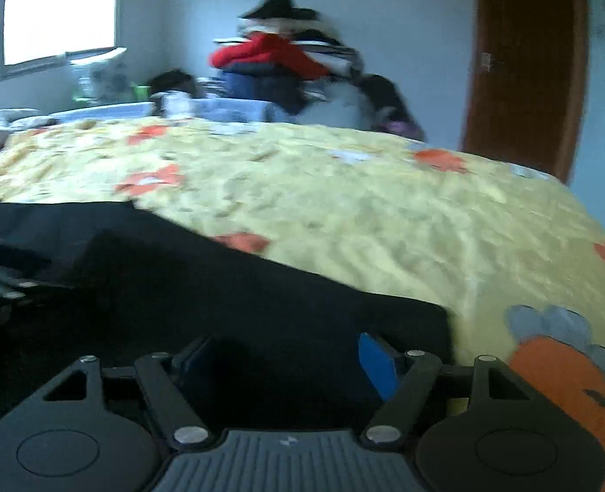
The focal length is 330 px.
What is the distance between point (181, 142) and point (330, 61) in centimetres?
164.8

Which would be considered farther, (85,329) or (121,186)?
(121,186)

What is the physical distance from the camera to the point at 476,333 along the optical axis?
16.6 centimetres

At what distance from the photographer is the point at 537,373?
137mm

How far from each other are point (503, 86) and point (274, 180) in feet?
7.263

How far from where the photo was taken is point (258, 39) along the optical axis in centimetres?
155.1

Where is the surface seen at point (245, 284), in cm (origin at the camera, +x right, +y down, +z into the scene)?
(-3.2, 2.2, 18.2)

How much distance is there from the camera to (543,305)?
0.185 metres

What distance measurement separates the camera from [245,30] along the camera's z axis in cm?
187.1

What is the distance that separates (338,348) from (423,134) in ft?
7.492

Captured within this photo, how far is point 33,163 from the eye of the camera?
1.544 feet

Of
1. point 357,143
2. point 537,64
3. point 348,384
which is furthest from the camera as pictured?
point 537,64

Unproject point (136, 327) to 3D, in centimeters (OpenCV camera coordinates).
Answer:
(-8.6, 4.2, 15.0)

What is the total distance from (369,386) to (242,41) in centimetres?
221.7

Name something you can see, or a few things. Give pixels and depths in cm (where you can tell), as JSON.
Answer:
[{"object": "window", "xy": [60, 17]}, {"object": "pants", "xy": [248, 319], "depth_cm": 16.4}]

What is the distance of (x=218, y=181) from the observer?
0.364m

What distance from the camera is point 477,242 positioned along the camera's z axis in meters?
0.259

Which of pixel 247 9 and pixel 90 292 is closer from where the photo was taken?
pixel 90 292
